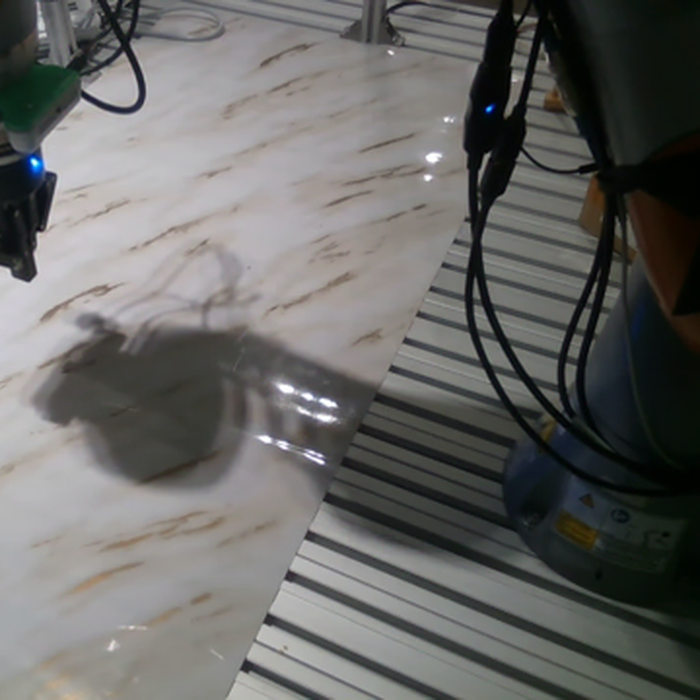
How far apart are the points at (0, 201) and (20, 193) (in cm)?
1.8
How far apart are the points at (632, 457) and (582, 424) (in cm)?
4.5
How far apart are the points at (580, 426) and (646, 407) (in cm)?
5.6
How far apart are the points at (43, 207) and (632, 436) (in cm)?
56.0
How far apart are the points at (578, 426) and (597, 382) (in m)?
0.04
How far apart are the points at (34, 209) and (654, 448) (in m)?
0.57
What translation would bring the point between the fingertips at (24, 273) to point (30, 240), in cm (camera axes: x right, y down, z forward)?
1.5, -2.9, -3.8
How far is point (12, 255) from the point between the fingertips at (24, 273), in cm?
5.1
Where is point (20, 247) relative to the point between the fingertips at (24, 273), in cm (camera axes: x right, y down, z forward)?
0.8, -2.0, -5.1
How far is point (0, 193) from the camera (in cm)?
76.8
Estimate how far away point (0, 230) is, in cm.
81.0
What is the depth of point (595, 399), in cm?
69.4
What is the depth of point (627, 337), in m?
0.69
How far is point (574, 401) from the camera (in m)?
0.71
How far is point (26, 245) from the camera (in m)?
0.87
